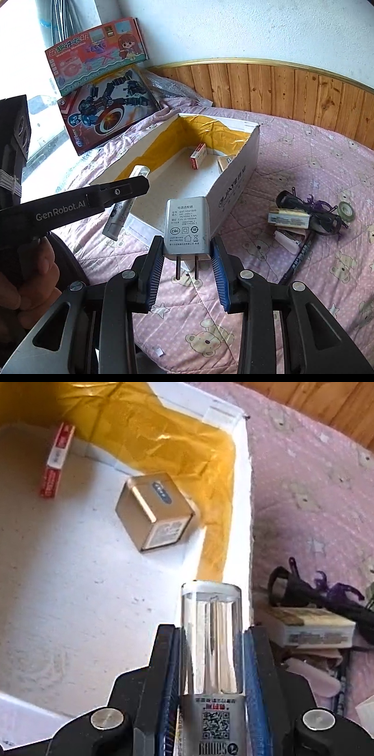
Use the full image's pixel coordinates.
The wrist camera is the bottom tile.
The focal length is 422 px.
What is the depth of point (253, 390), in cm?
70.8
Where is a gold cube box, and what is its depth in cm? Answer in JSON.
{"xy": [155, 522], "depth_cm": 34.4}
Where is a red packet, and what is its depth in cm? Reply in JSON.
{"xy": [56, 470], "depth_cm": 34.3}
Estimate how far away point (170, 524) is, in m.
0.359
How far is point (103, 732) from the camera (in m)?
0.074
